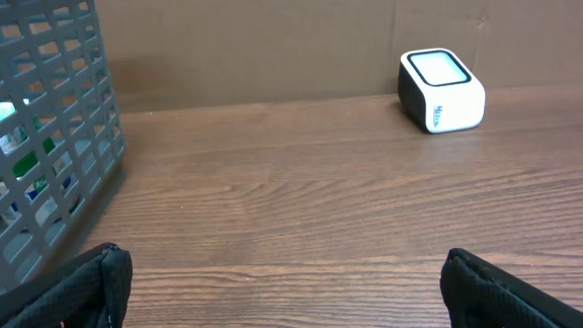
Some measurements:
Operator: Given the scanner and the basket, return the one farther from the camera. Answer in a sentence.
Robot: Between the scanner and the basket, the greater distance from the camera belongs to the scanner.
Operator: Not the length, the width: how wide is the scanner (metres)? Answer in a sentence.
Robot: A grasp on the scanner requires a jaw opening of about 0.116 meters.
